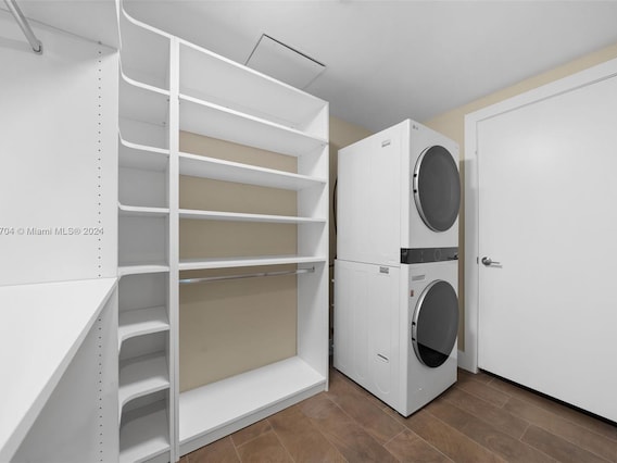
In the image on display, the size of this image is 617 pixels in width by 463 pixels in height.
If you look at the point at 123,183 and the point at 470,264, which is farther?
the point at 470,264

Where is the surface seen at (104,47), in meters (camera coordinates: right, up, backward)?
(-0.75, 0.68, -0.97)

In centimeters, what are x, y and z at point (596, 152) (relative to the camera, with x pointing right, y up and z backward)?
(189, 52, -168)

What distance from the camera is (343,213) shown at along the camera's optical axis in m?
2.20

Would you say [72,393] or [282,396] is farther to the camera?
[282,396]

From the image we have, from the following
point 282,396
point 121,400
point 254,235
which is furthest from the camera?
point 254,235

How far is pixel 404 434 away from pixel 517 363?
3.90 feet

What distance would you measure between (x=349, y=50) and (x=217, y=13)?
825 mm

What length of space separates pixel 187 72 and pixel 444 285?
2208 mm

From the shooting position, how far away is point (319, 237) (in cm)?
202

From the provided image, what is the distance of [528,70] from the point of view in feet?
6.21

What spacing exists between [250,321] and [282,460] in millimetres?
921

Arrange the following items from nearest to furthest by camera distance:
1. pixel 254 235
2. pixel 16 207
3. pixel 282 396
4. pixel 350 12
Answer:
pixel 16 207 < pixel 350 12 < pixel 282 396 < pixel 254 235

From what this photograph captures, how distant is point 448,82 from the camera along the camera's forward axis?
6.79 ft

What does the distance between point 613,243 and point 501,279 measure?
0.68m

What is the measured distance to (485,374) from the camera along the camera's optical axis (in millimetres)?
2219

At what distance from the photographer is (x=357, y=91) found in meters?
2.21

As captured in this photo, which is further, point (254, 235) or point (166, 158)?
point (254, 235)

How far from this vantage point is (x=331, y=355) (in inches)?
97.1

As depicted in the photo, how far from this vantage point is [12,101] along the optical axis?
0.83 metres

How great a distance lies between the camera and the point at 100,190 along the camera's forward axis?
3.13 ft

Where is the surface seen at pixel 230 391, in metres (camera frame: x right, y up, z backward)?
(-0.53, -1.10, -1.80)

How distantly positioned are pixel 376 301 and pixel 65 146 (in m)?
1.81
